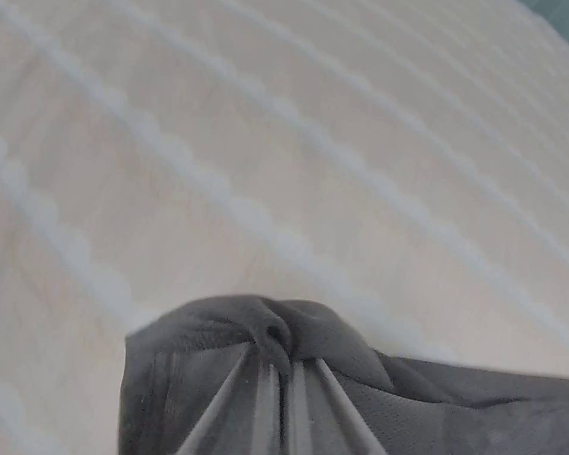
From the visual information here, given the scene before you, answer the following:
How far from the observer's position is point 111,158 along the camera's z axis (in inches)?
6.15

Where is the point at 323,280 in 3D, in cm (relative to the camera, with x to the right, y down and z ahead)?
(2.1, 2.9, 16.5)

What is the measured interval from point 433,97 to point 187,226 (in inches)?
9.87

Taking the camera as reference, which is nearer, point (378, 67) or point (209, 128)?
point (209, 128)

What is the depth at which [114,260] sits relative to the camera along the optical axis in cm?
13.9

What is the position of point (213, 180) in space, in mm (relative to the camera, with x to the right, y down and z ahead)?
(-40, -26, 169)

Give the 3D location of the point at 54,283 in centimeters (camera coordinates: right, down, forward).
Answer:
(-11.0, 2.9, 12.6)

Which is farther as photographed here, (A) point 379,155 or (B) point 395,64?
(B) point 395,64

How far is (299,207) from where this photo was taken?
0.177 meters

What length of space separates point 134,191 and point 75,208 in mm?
33

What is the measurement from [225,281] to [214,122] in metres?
0.099

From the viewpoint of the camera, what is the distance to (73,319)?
0.124 meters

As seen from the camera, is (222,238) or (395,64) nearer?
(222,238)

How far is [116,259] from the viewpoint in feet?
0.458

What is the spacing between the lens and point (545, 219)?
242 mm

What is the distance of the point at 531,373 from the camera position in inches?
7.01

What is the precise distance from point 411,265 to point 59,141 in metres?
0.225

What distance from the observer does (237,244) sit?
0.525 feet

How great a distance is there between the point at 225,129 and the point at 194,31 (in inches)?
4.16

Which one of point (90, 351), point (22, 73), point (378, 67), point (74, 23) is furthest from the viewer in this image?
point (378, 67)

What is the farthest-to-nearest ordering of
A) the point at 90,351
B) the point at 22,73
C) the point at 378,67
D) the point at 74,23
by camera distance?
the point at 378,67 → the point at 74,23 → the point at 22,73 → the point at 90,351

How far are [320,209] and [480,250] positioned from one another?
128 mm

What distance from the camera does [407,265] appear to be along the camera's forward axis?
0.599 feet
